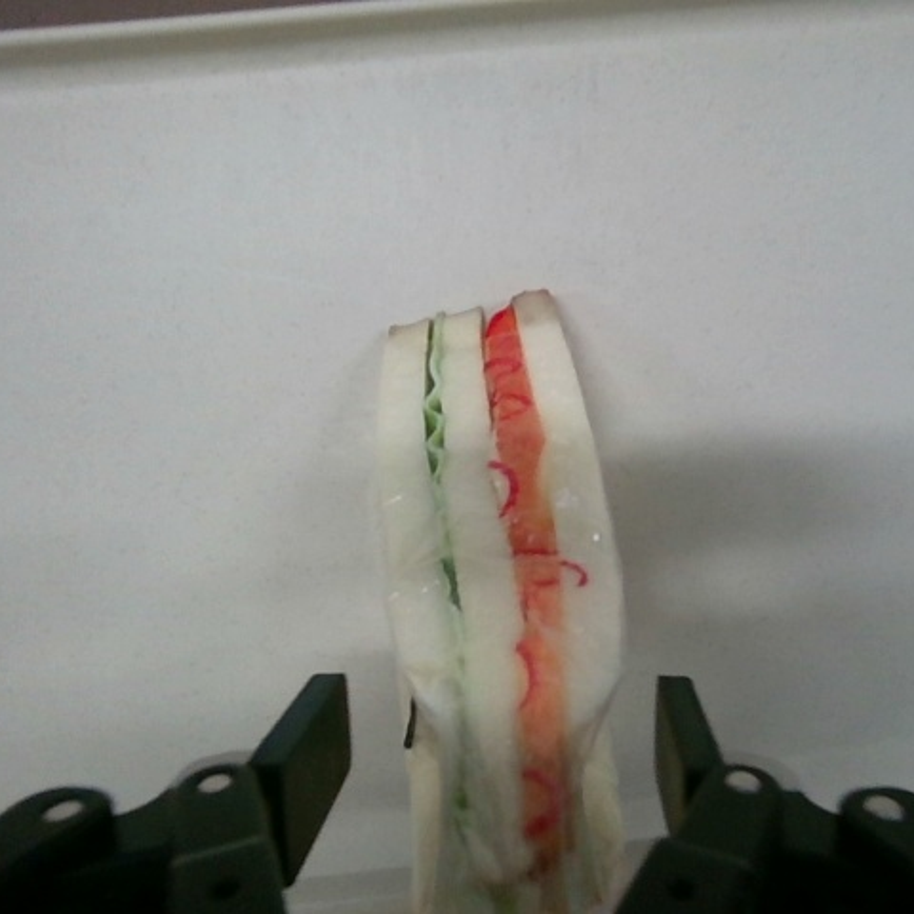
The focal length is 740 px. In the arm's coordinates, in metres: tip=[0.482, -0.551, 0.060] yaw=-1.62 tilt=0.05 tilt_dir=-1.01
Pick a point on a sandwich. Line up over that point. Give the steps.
Sandwich: at (497, 610)
Where the gripper would land: (506, 703)
Offset right in the picture ≈ 0.000 m
Offset up in the picture ≈ 0.027 m
Picture right, in the arm's axes = (cos(yaw), sin(yaw)) = (cos(-1.62), sin(-1.62)) = (-0.049, -0.999)
Picture up, in the arm's axes = (-sin(yaw), cos(yaw)) = (0.999, -0.049)
Move = offset right × picture right + offset up × picture up = 0.000 × (-0.049, -0.999) + 0.027 × (0.999, -0.049) = (0.027, -0.001) m
Target = tip + move = (0.482, -0.551) + (0.027, -0.001) = (0.509, -0.552) m
Length of the move = √(0.027² + (-0.001)²) = 0.027 m
Lined up to begin with (within 0.02 m)? 0.027 ≥ 0.02, so no
